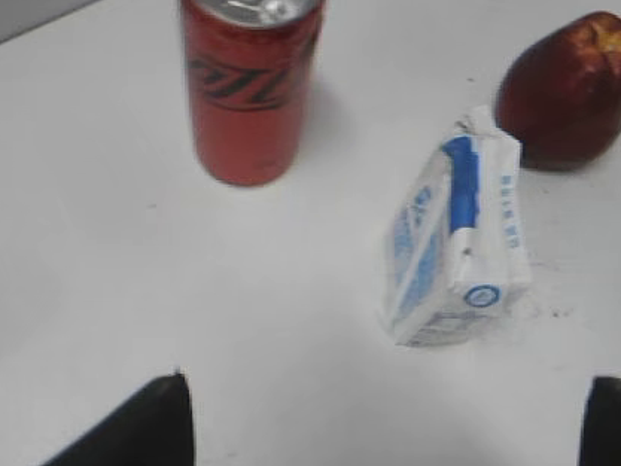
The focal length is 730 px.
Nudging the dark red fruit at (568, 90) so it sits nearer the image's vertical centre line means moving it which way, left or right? left
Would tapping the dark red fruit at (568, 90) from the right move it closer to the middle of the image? yes
